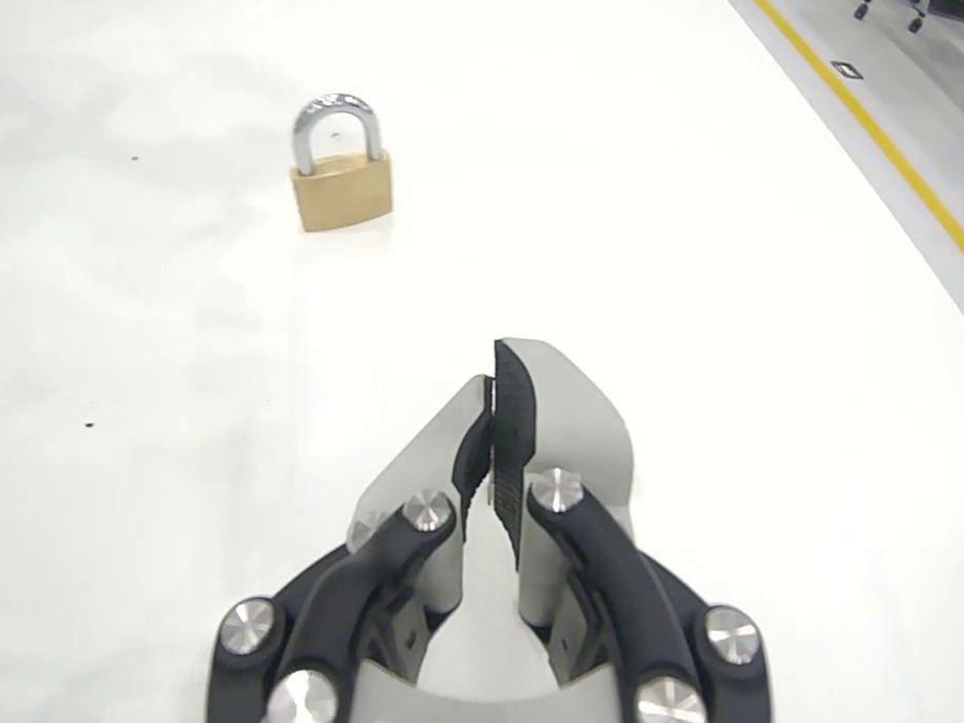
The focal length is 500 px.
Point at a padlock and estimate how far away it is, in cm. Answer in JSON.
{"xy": [348, 189], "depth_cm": 23.0}
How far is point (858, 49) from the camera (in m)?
2.016
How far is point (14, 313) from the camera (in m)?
0.206
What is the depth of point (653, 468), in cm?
19.8
